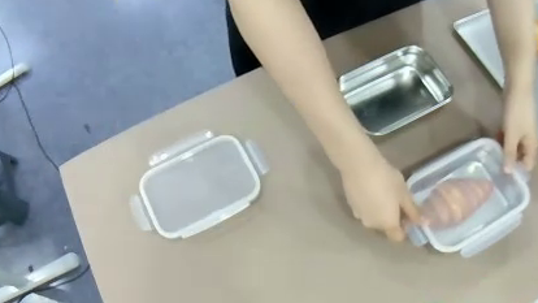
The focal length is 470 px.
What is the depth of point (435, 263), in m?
0.717
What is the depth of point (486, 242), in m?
0.701
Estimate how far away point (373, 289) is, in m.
0.708
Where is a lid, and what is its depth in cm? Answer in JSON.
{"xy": [202, 180], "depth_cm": 77.1}
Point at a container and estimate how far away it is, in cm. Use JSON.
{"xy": [402, 86], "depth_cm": 82.7}
